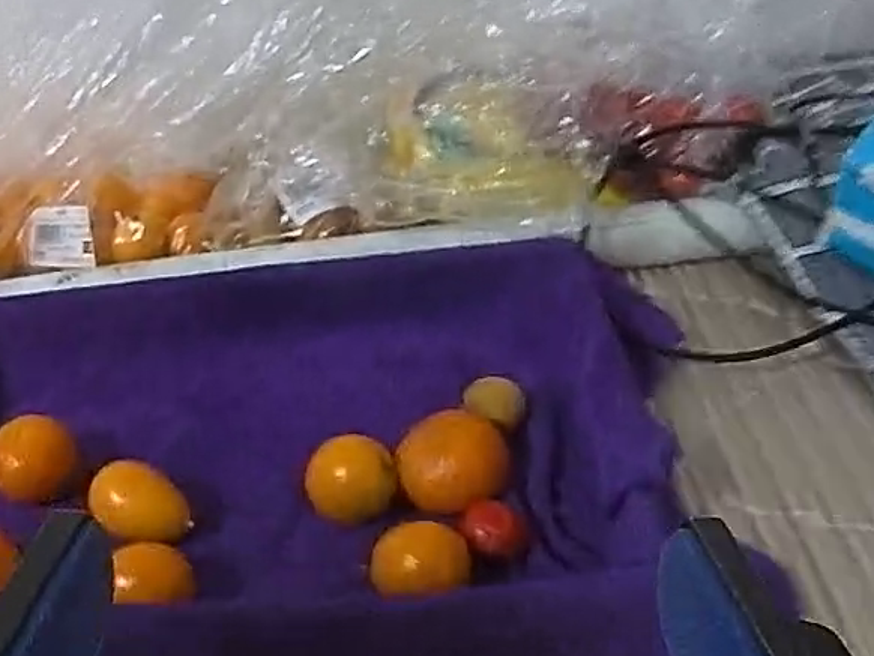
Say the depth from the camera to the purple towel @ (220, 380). 443 mm
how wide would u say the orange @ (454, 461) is 42 mm
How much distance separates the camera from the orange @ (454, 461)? 340 mm
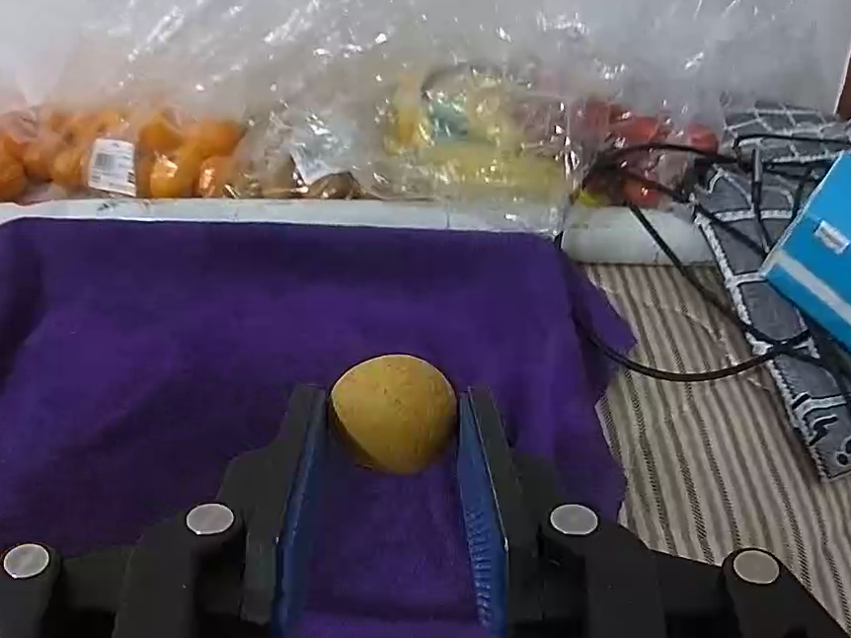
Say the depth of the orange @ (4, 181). 416 mm
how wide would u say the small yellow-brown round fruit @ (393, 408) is 23 mm
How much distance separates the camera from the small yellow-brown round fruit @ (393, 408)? 114 mm
